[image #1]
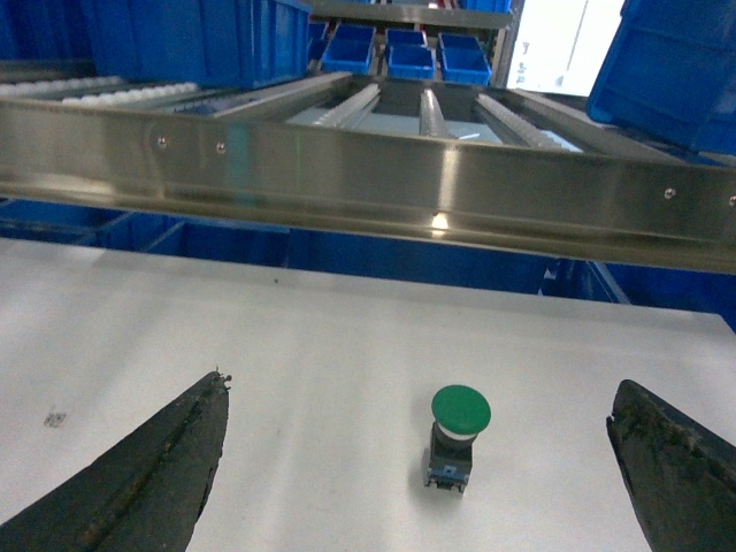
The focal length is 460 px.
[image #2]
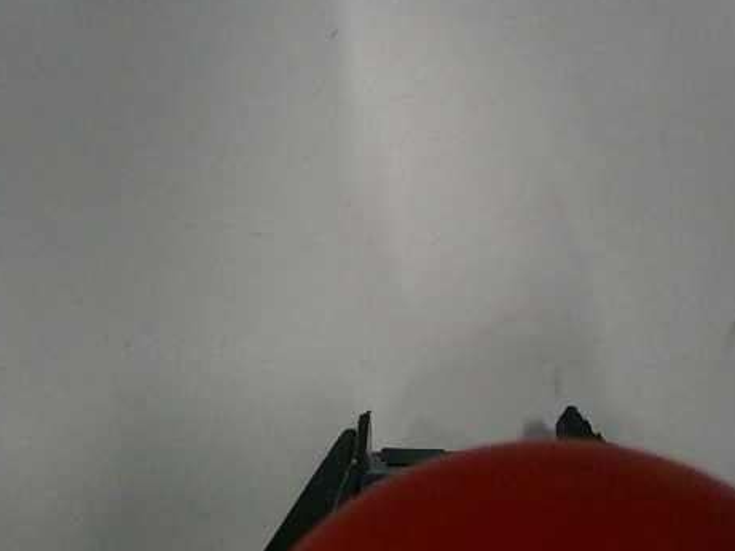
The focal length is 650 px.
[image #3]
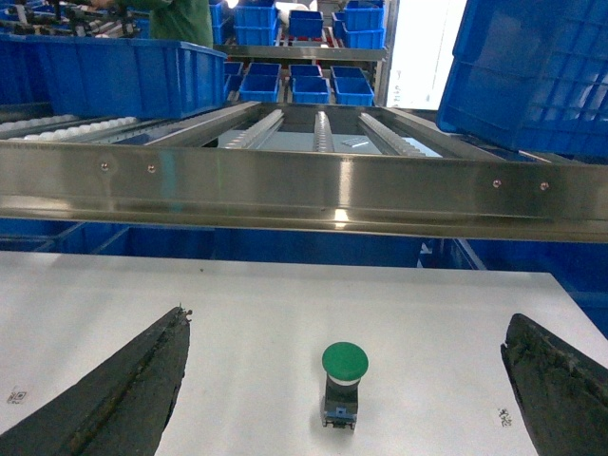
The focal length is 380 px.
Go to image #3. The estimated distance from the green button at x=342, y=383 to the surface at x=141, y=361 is two hundred forty-nine millimetres.
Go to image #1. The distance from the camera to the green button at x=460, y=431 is two hundred eighty-six millimetres.
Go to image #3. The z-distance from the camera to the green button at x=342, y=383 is three hundred two millimetres.
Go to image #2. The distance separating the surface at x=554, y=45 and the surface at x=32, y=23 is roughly ninety-nine millimetres.
